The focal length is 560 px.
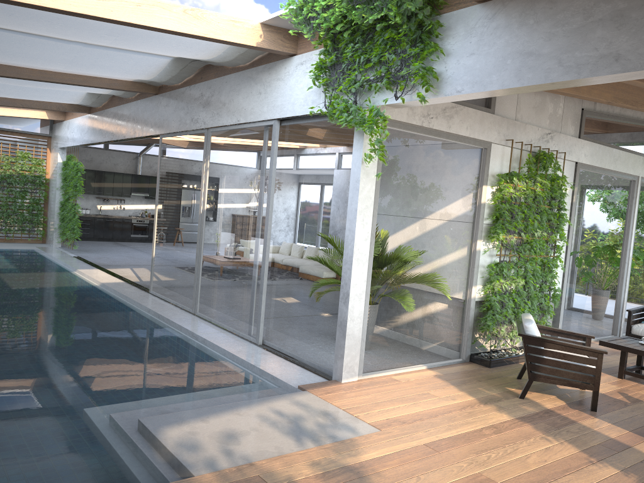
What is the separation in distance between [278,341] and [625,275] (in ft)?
19.8

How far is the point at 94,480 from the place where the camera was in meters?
3.45

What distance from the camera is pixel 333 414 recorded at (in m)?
4.69

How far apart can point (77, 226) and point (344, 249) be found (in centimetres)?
1107

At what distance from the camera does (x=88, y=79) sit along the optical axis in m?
8.96

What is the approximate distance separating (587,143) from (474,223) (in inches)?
103

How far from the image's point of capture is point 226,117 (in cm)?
761

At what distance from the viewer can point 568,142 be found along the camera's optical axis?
25.0ft

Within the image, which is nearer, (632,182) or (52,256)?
(632,182)

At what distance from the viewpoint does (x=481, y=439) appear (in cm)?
441

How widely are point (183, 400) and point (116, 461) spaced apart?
1.21m

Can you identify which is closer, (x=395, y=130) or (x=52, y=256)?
(x=395, y=130)

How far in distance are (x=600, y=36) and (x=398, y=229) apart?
2.76 metres

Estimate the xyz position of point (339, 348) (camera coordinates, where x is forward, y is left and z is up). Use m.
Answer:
(5.57, -0.17, -1.07)

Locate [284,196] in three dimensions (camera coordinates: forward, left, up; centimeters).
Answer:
(660, 44, 53)

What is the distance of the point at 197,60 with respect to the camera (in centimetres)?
795

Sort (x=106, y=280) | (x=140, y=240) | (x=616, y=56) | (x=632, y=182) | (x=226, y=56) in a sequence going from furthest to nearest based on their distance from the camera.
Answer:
(x=140, y=240) > (x=106, y=280) > (x=632, y=182) > (x=226, y=56) > (x=616, y=56)

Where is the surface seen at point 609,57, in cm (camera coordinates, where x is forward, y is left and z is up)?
(354, -182, 117)

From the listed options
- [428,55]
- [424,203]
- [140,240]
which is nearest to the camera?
[428,55]

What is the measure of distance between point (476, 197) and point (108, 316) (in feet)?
17.4

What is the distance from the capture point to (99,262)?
42.9 ft

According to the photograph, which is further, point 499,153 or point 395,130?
point 499,153

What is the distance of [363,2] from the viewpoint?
15.6ft
